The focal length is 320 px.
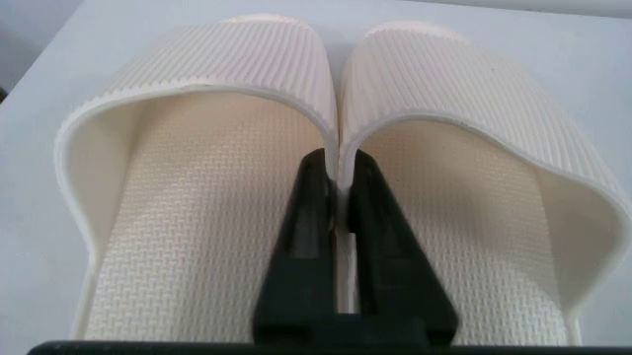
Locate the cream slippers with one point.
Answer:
[188,227]

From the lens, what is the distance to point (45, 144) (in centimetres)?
20.0

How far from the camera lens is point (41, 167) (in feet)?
0.63
